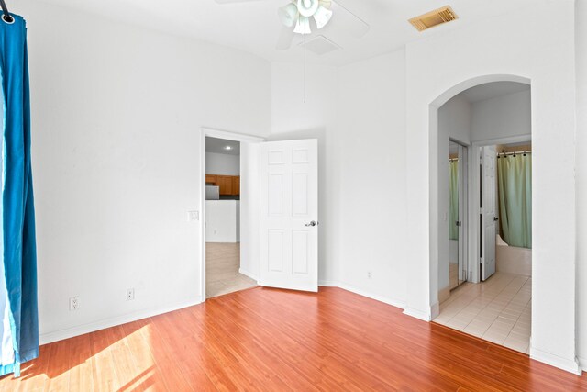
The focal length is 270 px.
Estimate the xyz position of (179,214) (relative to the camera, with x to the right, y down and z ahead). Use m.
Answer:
(-1.39, 0.22, 3.30)

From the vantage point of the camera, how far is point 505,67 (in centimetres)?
254

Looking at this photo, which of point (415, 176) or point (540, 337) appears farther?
point (415, 176)

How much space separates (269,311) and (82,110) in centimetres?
291

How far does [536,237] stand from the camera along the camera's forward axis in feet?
7.72

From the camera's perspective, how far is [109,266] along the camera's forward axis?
285cm

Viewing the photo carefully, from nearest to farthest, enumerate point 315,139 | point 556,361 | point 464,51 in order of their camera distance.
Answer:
point 556,361 < point 464,51 < point 315,139

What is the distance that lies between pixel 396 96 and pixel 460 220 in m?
2.49

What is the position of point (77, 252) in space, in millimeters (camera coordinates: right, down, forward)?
(-2136, 562, 2686)

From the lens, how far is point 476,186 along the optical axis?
4.36 meters

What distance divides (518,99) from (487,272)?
2765 millimetres

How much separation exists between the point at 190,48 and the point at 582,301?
4684 millimetres

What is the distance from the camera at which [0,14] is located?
2213 millimetres

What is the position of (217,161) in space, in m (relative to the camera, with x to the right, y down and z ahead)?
(-2.47, -1.14, 8.88)

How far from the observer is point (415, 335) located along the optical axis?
106 inches

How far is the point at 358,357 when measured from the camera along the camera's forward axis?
231cm

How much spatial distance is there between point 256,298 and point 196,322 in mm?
860

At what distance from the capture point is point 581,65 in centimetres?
225

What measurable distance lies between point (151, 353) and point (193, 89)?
289 centimetres

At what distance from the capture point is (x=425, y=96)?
306 cm

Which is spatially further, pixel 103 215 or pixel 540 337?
pixel 103 215

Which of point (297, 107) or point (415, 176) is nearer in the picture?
point (415, 176)

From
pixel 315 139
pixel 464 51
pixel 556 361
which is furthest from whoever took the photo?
pixel 315 139
